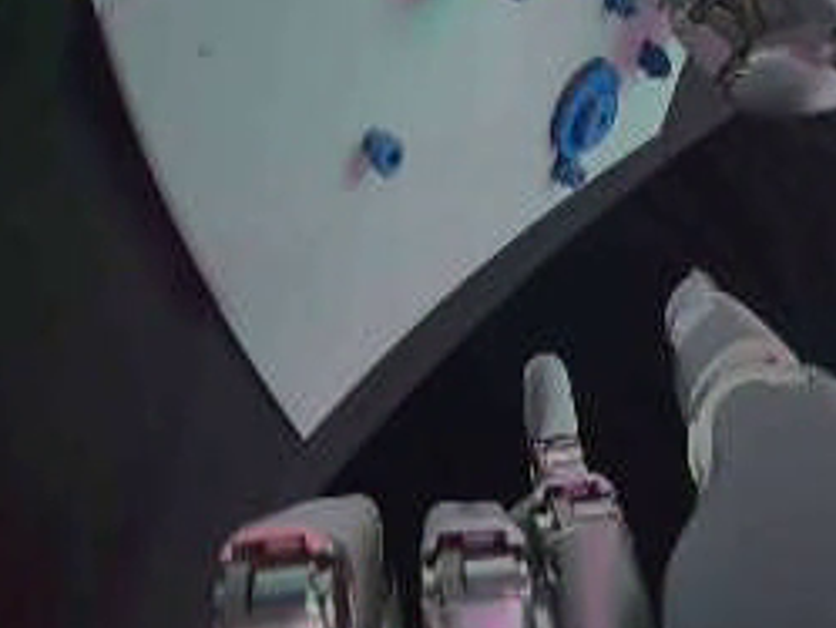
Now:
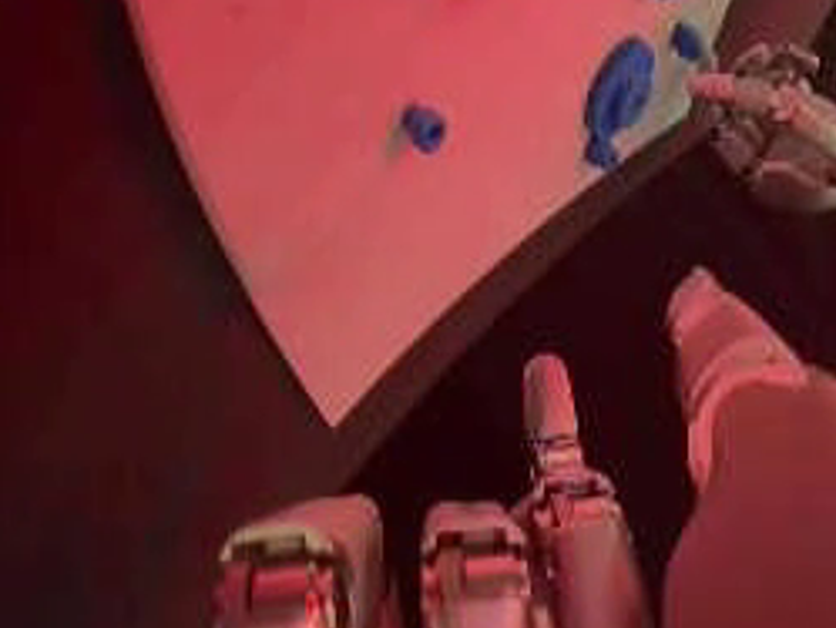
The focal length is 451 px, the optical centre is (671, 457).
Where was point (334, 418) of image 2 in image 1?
[305, 429]
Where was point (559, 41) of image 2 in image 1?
[519, 66]
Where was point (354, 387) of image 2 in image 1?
[325, 399]
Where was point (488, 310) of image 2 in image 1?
[459, 325]
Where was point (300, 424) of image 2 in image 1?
[272, 435]
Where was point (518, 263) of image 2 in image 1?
[488, 280]
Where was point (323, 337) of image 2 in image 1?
[293, 351]
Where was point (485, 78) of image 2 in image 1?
[444, 104]
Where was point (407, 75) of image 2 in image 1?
[366, 103]
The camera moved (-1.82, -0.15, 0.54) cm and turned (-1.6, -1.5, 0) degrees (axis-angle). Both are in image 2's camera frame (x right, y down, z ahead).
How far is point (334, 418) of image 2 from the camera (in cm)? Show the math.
Match in image 1: (305, 429)
Lens distortion: too large to triangulate
Depth ≈ 22.1 cm
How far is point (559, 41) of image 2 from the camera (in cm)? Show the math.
Match in image 1: (519, 66)
Lens distortion: too large to triangulate
Depth ≈ 19.3 cm
